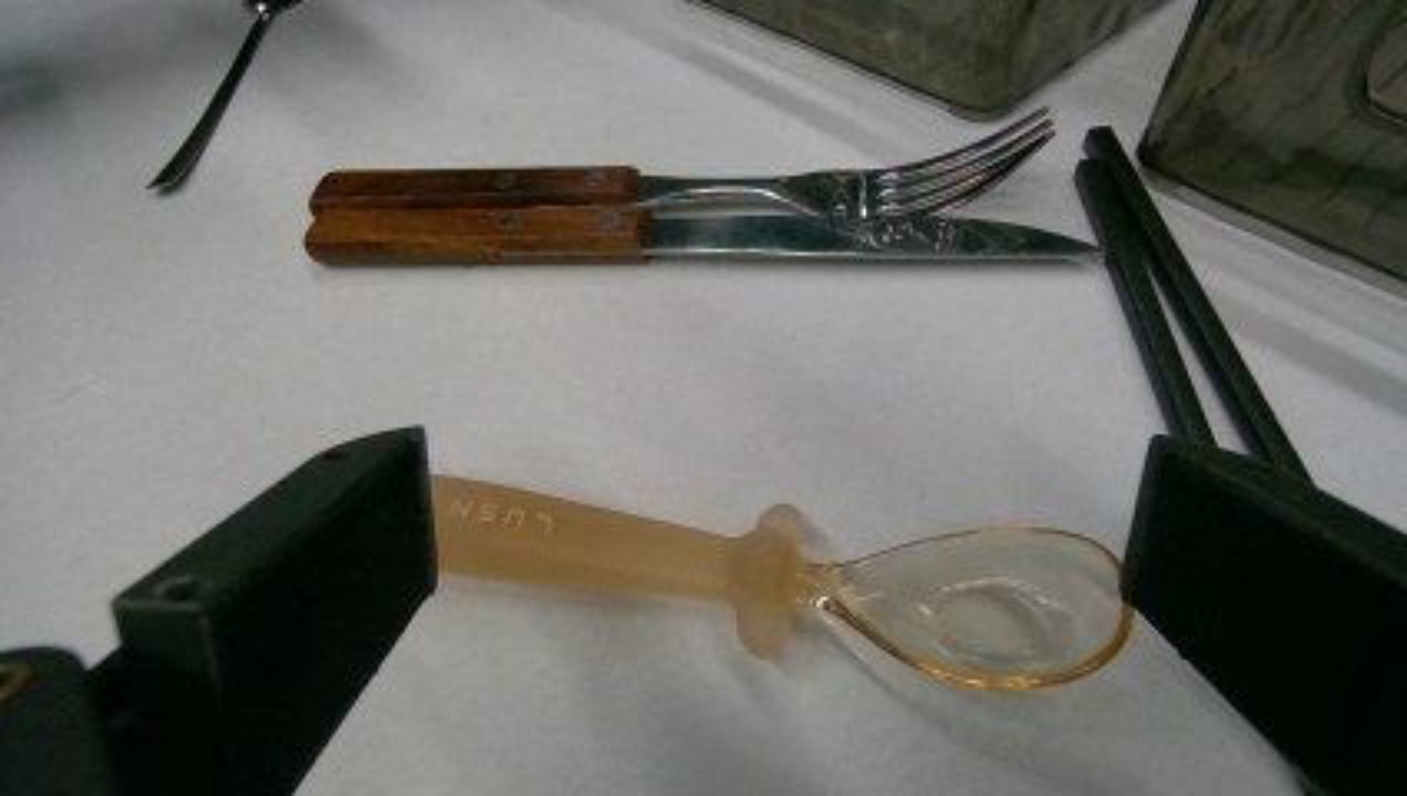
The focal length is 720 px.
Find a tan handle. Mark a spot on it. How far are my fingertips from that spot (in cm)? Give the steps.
Where the fingertips would meet: at (759, 453), depth ~ 11.2 cm
Tan handle: at (360, 237), depth ~ 19.3 cm
Ahead = object depth - fingertip depth = 19.3 - 11.2 = 8.1 cm
Right of the fingertips ~ -10.1 cm
Down from the fingertips ~ -5.2 cm
Total distance = sqrt(ahead**2 + right**2 + down**2) = sqrt(8.1**2 + (-10.1)**2 + (-5.2)**2) = 14.0 cm
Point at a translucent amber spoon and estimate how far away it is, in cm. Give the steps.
Pixel: (990, 605)
Edge pixels: (772, 655), (785, 506)
Apparent size = sqrt((785 - 772)**2 + (655 - 506)**2) = 150 px
True size ~ 2.7 cm
Depth = focal length * true size / apparent size = 720 * 2.7 / 150 = 13.0 cm
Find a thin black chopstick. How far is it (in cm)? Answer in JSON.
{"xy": [1249, 406], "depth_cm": 13.4}
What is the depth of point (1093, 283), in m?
0.161
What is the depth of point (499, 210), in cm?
19.1
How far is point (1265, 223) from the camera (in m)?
0.162
